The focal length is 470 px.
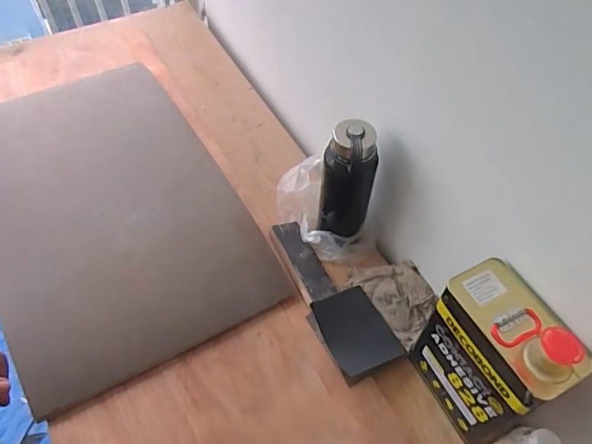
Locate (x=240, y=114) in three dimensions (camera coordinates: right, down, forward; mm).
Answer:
(-132, -257, 1130)

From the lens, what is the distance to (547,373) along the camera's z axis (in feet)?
1.720

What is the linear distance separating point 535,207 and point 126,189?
28.91 inches

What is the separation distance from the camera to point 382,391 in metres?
0.755

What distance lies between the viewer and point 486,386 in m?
0.590

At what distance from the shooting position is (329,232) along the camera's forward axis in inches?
33.53

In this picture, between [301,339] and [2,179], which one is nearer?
[301,339]

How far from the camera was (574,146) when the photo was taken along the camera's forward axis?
72.8 cm

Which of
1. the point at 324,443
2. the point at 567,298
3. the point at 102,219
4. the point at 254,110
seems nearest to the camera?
the point at 324,443

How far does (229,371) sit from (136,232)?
0.301m

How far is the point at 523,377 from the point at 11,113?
1.109 meters

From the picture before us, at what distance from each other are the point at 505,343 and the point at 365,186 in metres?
0.365

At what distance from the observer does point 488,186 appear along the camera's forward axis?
0.795m

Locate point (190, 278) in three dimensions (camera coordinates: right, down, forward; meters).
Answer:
(-0.182, 0.097, 0.814)

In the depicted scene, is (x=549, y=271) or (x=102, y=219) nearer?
(x=549, y=271)

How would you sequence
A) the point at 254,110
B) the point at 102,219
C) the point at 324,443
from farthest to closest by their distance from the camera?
1. the point at 254,110
2. the point at 102,219
3. the point at 324,443

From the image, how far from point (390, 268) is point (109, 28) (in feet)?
3.393

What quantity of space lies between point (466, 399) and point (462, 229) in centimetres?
30.5

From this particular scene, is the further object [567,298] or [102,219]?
[102,219]

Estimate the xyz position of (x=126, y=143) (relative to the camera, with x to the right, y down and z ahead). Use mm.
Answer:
(-354, -164, 992)

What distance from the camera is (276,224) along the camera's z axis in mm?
907

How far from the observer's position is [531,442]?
1.765 ft

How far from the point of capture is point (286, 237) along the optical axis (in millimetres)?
890
